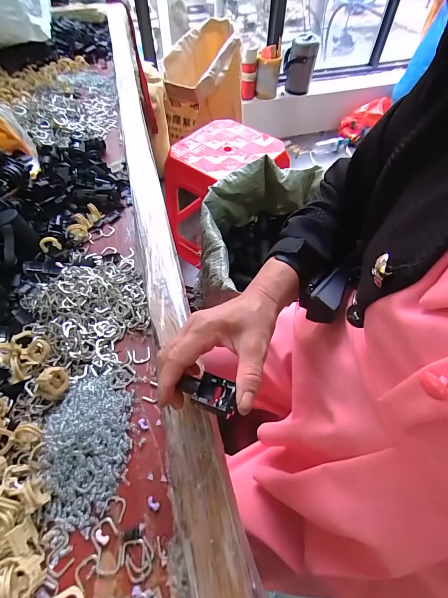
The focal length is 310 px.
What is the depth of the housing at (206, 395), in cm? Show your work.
Edge pixels: (180, 379), (236, 410)
Physical size ≈ 5.1 cm
Size in the image = √((236 - 180)² + (410 - 379)²) = 64 px
Distance from the camera = focal length · physical size / size in the image = 310 · 5.1 / 64 = 24.7 cm
